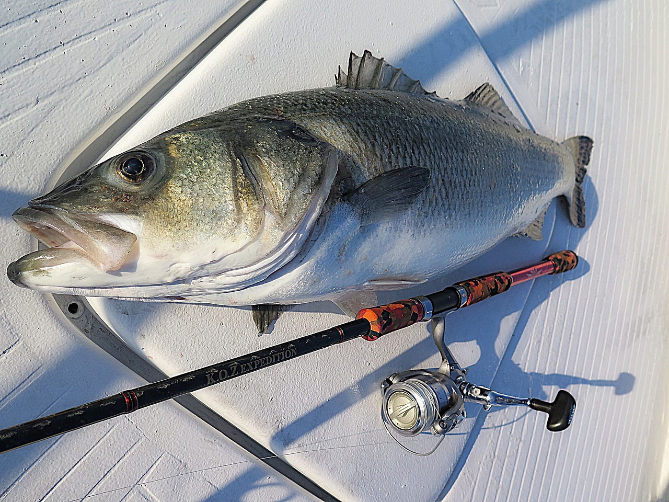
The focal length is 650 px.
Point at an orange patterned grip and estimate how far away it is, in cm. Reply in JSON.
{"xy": [391, 317], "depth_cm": 50.1}
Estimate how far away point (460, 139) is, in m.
0.509
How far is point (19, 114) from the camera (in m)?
0.466
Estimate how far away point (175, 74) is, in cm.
52.3
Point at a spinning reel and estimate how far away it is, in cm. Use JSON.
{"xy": [450, 397], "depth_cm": 55.4}
